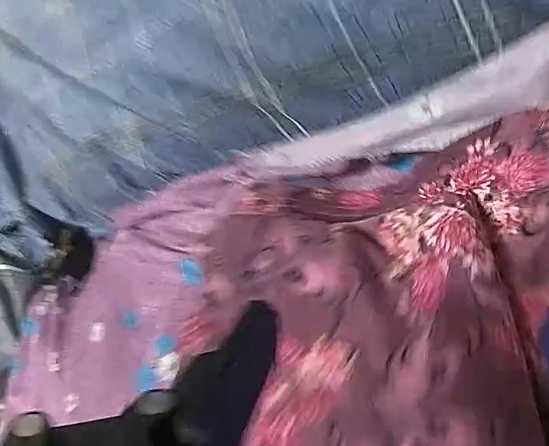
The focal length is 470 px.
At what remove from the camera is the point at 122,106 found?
39.4 centimetres

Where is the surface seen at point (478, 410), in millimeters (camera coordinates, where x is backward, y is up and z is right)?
(-147, -69, 68)

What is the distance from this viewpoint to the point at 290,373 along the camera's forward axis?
0.706 ft

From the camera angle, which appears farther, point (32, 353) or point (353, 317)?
point (32, 353)

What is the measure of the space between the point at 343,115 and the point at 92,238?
0.366 meters

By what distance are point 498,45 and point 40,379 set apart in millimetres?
516

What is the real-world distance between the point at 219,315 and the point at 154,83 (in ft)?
0.642

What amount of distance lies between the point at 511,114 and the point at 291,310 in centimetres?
15.1

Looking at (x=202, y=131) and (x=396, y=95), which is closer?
(x=396, y=95)

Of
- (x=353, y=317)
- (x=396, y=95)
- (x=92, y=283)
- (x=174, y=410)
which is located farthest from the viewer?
(x=92, y=283)

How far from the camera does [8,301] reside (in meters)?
0.557

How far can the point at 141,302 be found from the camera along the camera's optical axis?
0.382 meters

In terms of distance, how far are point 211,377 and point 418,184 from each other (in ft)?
0.549

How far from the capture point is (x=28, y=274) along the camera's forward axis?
0.572m

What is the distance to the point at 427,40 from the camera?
25.6cm

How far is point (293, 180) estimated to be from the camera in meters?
0.310

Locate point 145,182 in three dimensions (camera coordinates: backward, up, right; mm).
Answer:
(-433, 35, -123)

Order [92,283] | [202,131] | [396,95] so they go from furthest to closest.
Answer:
1. [92,283]
2. [202,131]
3. [396,95]

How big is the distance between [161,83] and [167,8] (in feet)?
0.204

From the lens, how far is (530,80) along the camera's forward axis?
8.30 inches

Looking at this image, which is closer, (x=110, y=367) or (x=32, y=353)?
(x=110, y=367)

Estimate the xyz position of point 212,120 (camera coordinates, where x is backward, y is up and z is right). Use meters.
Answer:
(-0.361, 0.078, -0.050)

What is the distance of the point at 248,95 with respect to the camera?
0.334m
